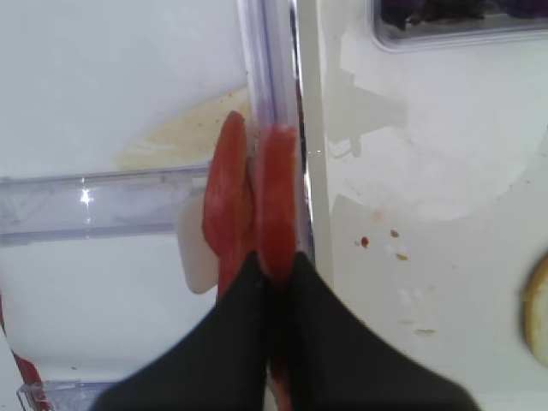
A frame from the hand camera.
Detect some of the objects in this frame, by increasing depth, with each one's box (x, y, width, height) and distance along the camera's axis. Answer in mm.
1. clear plastic divided tray: [366, 0, 182, 51]; 175 mm
2. clear plastic divided tray: [0, 0, 301, 411]; 201 mm
3. pale yellow flat object: [116, 88, 134, 82]; 202 mm

